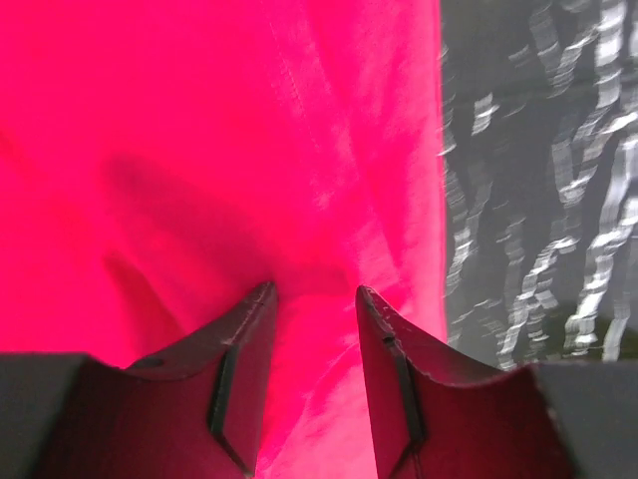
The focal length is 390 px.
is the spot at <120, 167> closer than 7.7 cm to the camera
no
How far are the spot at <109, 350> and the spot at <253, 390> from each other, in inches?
about 2.6 in
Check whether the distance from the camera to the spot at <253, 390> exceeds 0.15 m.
no
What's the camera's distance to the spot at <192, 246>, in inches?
about 5.6 in
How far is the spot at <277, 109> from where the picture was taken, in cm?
about 14.1 cm
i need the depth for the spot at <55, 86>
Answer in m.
about 0.116 m
